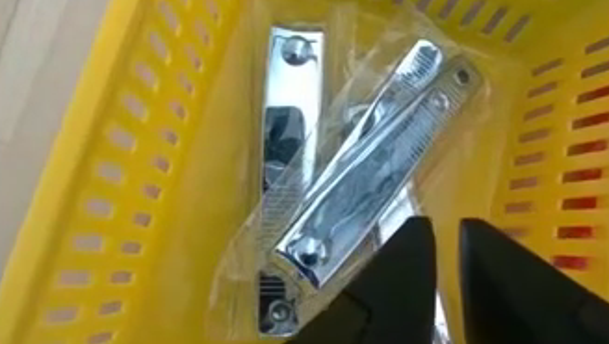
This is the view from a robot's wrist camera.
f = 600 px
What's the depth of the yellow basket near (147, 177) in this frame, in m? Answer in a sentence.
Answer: From the lens, the yellow basket near (147, 177) is about 0.142m away.
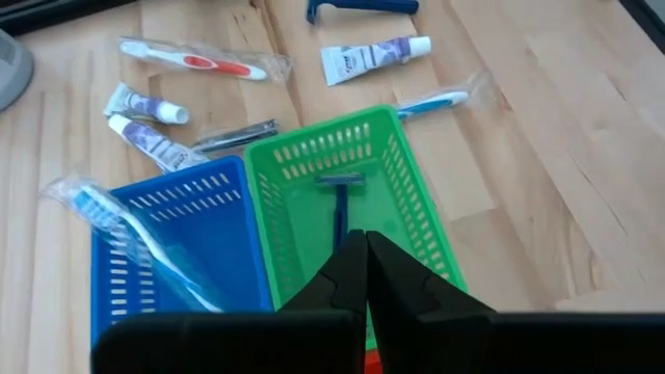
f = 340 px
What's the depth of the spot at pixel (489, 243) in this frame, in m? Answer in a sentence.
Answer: From the lens, the spot at pixel (489, 243) is about 0.258m away.
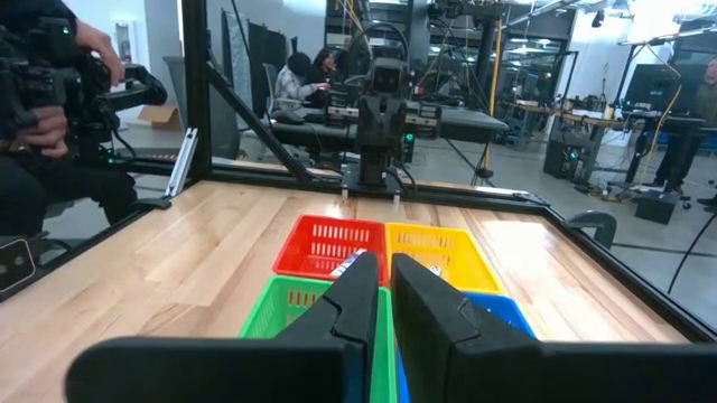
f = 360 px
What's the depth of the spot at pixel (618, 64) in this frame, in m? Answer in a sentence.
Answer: From the lens, the spot at pixel (618, 64) is about 4.060m away.
